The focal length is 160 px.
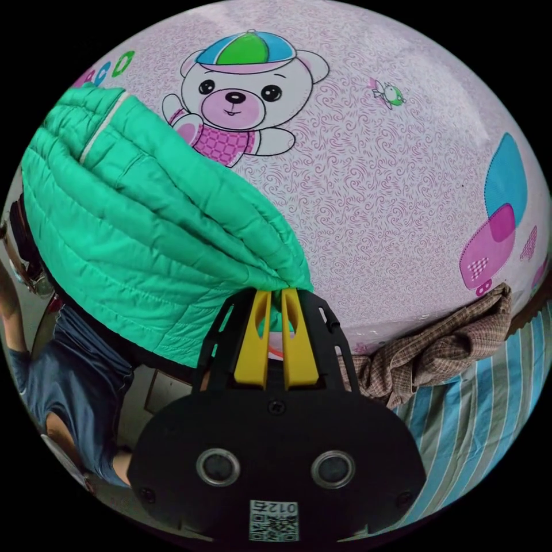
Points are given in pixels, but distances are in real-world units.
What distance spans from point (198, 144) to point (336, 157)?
0.089 metres

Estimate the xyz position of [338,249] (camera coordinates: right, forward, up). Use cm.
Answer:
(5.2, 12.1, 2.5)

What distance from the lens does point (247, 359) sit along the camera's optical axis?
0.066 metres

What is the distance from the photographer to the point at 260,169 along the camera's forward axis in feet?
0.286

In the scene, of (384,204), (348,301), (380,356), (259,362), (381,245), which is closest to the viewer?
(259,362)

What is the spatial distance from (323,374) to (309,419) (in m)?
0.022

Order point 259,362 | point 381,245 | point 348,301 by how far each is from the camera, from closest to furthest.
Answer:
point 259,362 → point 381,245 → point 348,301

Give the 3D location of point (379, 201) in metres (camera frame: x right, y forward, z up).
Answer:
(0.069, 0.086, 0.052)

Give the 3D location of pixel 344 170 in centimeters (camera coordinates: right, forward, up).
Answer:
(4.2, 7.8, 6.6)

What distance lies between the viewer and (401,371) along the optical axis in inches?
7.98

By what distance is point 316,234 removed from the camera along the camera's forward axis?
0.116 m

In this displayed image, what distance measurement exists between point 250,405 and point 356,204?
0.395ft

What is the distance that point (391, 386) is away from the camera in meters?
0.204

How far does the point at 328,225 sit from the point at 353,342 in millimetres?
222

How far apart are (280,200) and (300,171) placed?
0.079ft

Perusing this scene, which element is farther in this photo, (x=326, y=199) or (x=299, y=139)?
(x=326, y=199)

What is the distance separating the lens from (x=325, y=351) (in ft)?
0.226

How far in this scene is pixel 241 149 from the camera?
0.079m

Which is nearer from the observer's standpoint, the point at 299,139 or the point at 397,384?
the point at 299,139

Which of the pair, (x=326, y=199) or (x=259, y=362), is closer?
(x=259, y=362)

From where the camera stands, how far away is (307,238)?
120 millimetres

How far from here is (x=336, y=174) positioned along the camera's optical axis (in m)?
0.081

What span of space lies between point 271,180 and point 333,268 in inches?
3.46
